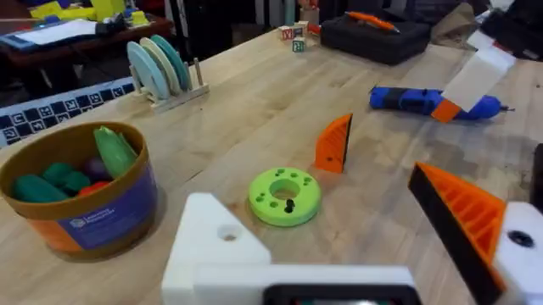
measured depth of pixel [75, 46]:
127 cm
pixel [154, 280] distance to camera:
31 cm
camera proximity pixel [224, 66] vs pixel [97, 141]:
Pixel [97, 141]
